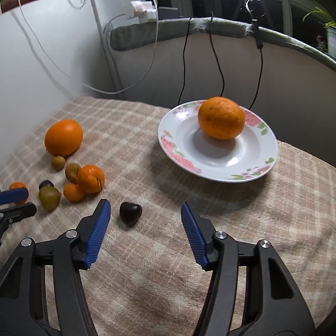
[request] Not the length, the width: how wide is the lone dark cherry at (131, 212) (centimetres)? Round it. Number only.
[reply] 2
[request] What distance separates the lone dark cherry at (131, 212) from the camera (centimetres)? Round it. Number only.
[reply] 16
